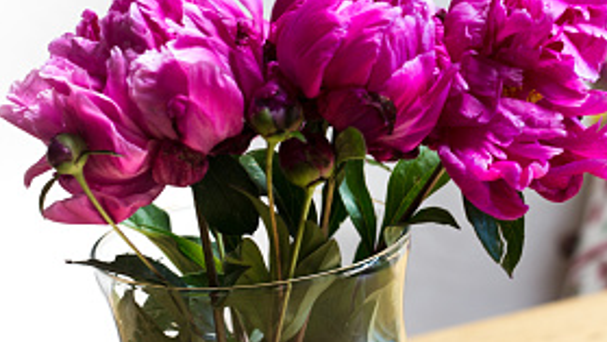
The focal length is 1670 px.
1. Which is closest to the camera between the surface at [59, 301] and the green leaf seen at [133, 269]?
green leaf seen at [133, 269]
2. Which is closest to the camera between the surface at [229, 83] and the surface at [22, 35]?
surface at [229, 83]
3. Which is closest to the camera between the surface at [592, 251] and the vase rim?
vase rim
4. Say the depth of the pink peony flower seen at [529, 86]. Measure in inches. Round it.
31
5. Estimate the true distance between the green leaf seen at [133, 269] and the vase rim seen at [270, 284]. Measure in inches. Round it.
3
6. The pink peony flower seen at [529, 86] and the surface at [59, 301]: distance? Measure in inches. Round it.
39
